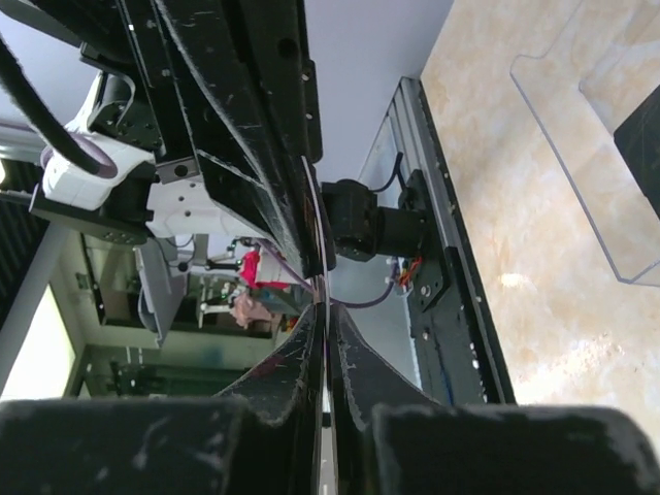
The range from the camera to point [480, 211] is 468 mm.
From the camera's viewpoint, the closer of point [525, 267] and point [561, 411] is point [561, 411].
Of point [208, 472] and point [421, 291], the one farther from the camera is point [421, 291].
